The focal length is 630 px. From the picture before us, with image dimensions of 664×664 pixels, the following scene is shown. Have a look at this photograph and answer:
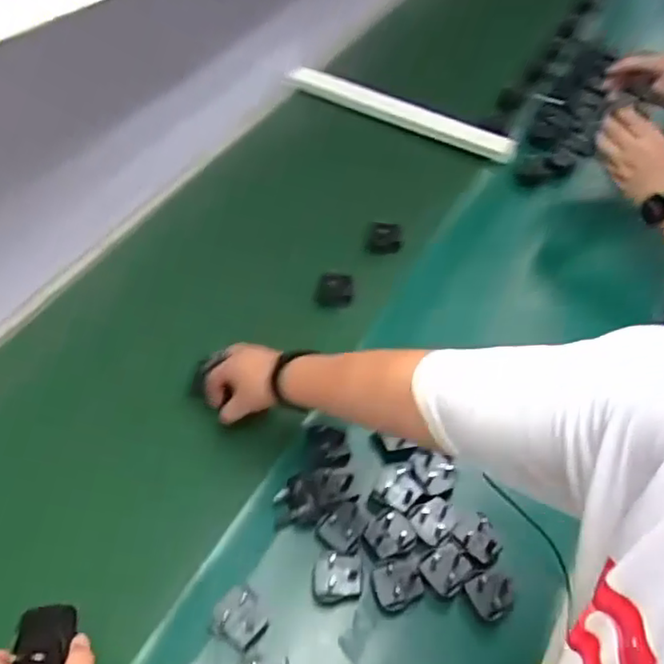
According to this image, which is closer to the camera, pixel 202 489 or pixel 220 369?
pixel 220 369

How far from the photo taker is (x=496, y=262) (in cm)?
105.4

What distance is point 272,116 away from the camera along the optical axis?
109.6 centimetres

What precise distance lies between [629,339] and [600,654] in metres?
0.169

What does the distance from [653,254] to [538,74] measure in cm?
44.0

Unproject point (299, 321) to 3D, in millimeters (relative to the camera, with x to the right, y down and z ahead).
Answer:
(-63, -21, 1216)

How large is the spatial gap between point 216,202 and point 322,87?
0.318 meters

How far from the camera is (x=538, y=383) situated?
417 mm

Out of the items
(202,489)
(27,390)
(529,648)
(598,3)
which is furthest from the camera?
(598,3)

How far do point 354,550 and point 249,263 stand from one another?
0.613 m

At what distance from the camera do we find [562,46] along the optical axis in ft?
4.234

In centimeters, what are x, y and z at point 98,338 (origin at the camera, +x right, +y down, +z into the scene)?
(-41.7, 1.2, 112.1)

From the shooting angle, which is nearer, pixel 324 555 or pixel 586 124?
pixel 324 555

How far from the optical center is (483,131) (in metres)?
1.068

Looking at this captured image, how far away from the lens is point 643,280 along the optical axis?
1.041 m

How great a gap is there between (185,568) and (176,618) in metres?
0.183

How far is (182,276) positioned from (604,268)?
0.724m

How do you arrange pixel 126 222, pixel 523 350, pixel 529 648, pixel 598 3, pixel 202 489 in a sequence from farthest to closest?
pixel 598 3 > pixel 126 222 > pixel 202 489 > pixel 529 648 > pixel 523 350

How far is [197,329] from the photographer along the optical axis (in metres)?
1.179

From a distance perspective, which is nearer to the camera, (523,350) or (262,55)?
(523,350)

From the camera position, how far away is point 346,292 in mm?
876

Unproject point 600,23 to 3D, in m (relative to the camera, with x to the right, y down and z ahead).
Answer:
(0.566, -0.650, 1.326)

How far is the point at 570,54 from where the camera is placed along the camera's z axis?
1.300 meters
